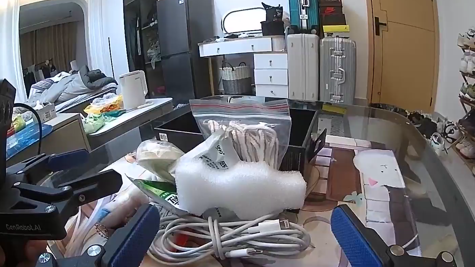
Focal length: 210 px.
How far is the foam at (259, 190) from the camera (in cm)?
15.6
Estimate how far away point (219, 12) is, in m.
2.254
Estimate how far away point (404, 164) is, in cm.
27.5
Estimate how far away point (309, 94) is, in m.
2.046
